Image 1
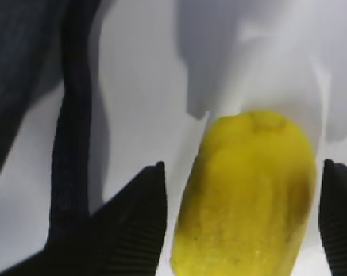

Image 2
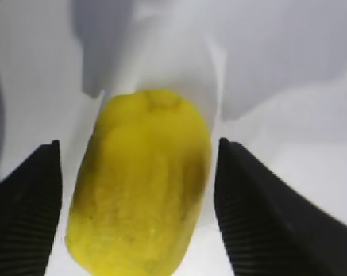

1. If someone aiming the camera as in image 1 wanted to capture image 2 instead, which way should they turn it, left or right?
Right.
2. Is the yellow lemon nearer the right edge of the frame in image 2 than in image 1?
No.
